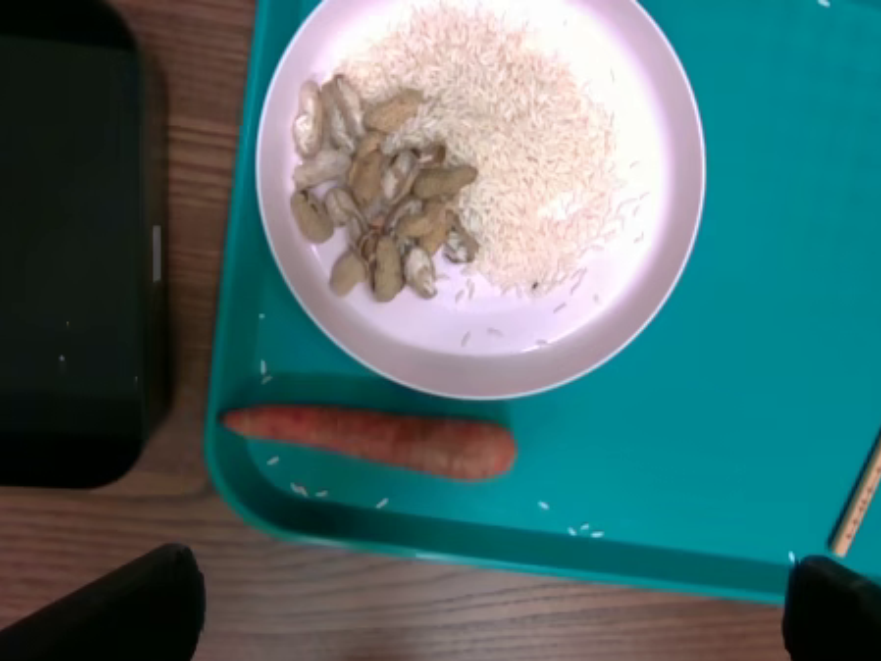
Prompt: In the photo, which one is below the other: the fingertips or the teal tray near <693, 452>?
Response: the fingertips

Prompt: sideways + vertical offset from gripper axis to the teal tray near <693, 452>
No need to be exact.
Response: right by 10 centimetres, down by 11 centimetres

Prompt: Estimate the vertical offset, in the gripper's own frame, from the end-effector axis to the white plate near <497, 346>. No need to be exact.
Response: down by 5 centimetres

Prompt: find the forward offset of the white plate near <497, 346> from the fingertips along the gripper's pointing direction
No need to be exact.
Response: 20 centimetres

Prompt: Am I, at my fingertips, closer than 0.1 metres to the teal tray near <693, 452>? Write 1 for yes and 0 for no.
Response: 0

